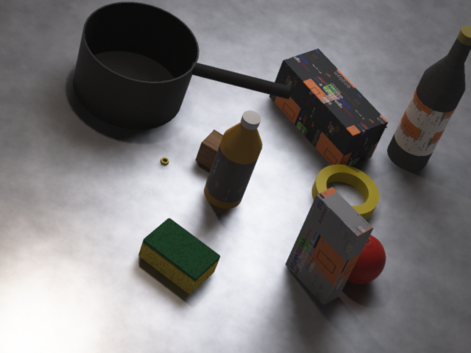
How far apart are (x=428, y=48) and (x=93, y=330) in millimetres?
1008

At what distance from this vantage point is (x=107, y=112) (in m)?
2.327

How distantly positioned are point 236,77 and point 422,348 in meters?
0.543

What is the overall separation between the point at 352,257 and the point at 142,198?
0.365 m

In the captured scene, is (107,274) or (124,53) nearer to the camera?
(107,274)

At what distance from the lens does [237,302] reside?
2152 millimetres

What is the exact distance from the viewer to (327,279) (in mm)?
2162

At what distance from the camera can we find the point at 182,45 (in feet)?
7.914

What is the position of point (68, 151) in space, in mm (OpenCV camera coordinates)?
(-274, -41, 2276)

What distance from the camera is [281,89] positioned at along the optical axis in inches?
90.58

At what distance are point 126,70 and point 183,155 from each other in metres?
0.208

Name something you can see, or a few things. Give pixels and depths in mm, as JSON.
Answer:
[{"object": "bottle", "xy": [235, 162], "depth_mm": 2202}, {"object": "box", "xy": [328, 245], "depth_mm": 2131}]

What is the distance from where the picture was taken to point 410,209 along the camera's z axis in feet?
7.848

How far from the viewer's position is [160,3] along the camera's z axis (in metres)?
2.593

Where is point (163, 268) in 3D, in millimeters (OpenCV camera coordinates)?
(-111, 143, 2141)

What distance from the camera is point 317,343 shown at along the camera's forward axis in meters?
2.137

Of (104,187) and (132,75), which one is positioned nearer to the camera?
(104,187)

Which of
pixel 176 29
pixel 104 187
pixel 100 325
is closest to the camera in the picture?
pixel 100 325
